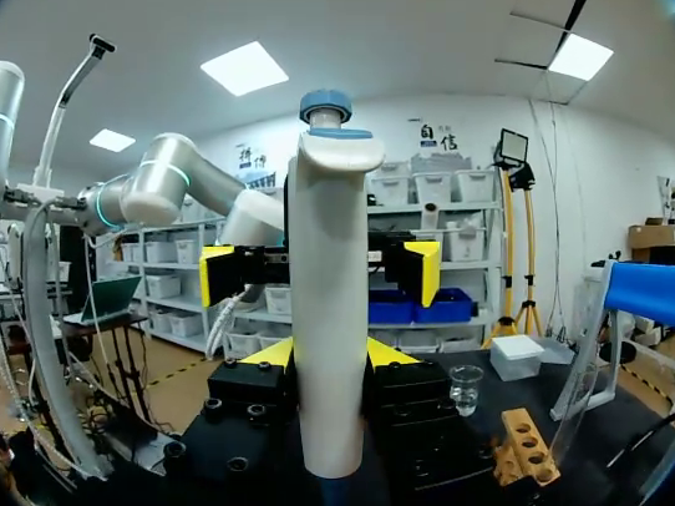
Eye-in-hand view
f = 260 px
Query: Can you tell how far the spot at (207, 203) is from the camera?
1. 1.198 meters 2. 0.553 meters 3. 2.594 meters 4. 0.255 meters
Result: 2
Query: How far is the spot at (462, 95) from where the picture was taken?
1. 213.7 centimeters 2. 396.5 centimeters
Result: 1
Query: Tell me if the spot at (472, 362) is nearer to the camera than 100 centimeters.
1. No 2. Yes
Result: 2
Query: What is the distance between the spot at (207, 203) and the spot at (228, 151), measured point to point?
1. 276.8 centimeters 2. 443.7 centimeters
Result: 1
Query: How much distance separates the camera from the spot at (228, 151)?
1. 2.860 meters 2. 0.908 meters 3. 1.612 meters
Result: 1
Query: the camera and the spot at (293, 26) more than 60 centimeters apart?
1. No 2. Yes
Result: 2
